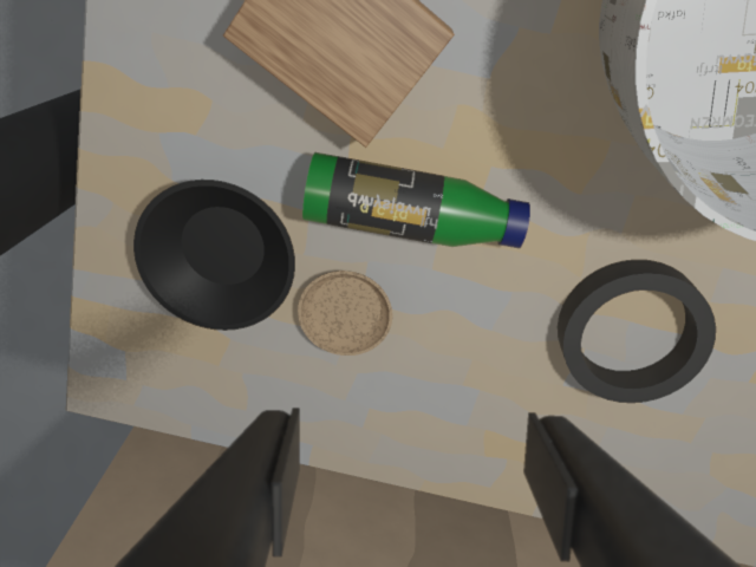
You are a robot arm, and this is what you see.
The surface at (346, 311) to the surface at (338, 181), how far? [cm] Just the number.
11.2
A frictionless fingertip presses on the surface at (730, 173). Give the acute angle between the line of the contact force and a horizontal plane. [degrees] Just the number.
8
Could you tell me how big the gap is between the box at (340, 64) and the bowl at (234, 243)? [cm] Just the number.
7.1
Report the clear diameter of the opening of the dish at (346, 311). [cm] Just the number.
6.2
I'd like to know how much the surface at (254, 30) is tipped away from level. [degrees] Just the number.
0
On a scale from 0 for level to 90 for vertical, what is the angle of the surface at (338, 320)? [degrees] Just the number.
0
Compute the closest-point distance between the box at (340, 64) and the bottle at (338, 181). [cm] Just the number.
1.4
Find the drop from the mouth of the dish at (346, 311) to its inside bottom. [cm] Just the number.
1.0
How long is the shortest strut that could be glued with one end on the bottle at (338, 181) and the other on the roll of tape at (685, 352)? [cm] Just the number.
5.8
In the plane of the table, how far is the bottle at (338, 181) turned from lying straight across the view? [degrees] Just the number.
10
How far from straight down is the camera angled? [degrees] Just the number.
25
